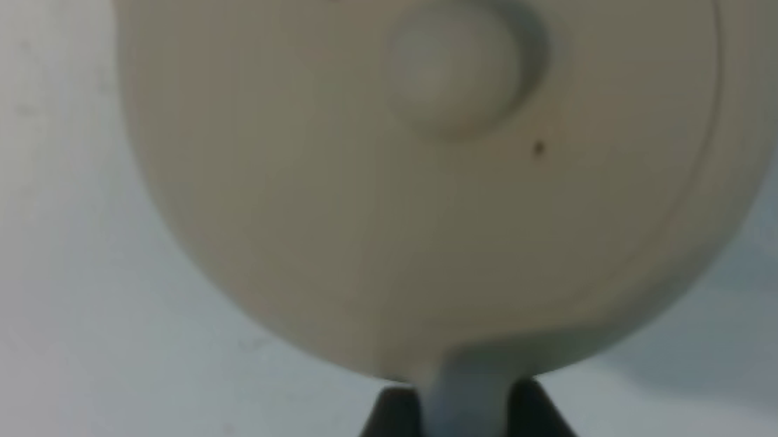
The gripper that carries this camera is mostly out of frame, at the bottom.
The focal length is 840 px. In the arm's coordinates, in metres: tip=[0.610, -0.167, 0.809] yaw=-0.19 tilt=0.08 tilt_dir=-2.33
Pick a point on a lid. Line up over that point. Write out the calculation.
Lid: pixel (460, 66)
Where the gripper would land: (447, 426)
Error right in the image ≈ 0.002 m
Error up in the image ≈ 0.045 m
Image right, in the arm's axes = (cos(yaw), sin(yaw)) = (cos(-0.19), sin(-0.19)) = (0.982, -0.189)
Image up, in the arm's axes = (-sin(yaw), cos(yaw)) = (0.189, 0.982)
Move = error right × image right + error up × image up = 0.002 × (0.982, -0.189) + 0.045 × (0.189, 0.982) = (0.010, 0.044) m
Target = tip + move = (0.610, -0.167) + (0.010, 0.044) = (0.620, -0.123) m
Length of the move = √(0.010² + 0.044²) = 0.045 m
Lined up before moving (within 0.02 m)? 0.045 ≥ 0.02, so no
